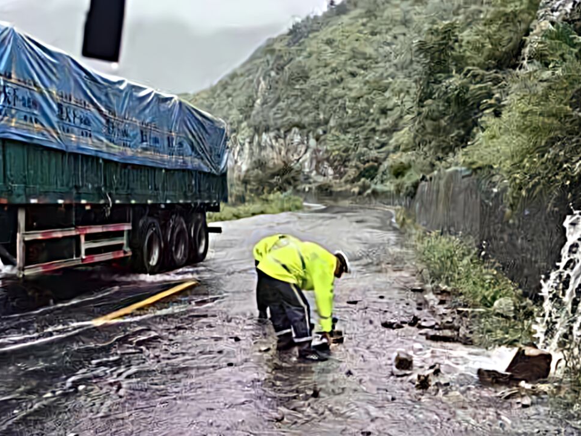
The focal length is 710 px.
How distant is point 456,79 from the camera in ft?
55.5

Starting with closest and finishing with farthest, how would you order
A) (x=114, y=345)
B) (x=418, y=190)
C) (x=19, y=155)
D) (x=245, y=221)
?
(x=114, y=345), (x=19, y=155), (x=418, y=190), (x=245, y=221)

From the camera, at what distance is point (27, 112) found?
889 cm

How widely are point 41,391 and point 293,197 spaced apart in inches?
1915

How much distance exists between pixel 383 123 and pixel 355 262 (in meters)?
28.4

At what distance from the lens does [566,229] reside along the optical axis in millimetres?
7566

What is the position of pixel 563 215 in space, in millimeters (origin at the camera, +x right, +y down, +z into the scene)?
(2994, -30, 7718)

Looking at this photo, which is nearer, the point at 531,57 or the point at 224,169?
the point at 531,57

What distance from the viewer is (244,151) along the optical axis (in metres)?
76.0

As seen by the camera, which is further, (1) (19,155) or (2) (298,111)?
(2) (298,111)

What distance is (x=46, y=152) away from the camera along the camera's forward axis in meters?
9.40

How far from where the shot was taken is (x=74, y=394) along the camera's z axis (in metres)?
5.80

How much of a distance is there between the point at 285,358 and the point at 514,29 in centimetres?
1202

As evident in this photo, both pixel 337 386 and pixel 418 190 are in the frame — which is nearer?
pixel 337 386

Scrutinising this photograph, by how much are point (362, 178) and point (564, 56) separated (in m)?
44.1

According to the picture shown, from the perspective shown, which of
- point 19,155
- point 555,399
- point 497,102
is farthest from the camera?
point 497,102

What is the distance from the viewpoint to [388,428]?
514 cm

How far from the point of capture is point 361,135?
185 feet

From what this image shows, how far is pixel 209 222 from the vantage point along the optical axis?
96.9 ft

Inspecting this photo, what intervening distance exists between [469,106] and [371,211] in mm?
26257

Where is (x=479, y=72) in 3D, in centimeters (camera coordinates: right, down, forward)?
(437, -335, 1636)

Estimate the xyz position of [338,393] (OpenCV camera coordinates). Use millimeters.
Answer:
(402, 1461, 5942)

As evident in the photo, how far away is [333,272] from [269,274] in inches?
24.8
